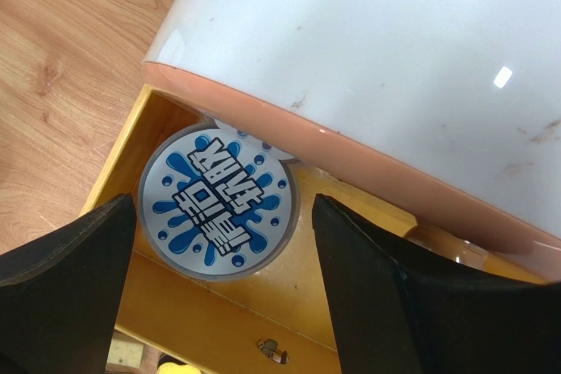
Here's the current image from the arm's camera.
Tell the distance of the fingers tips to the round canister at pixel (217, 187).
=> 8 mm
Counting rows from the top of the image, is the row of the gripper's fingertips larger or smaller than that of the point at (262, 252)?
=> smaller
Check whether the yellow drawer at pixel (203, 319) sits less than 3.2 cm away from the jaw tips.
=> nope
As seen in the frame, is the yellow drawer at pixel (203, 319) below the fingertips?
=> yep
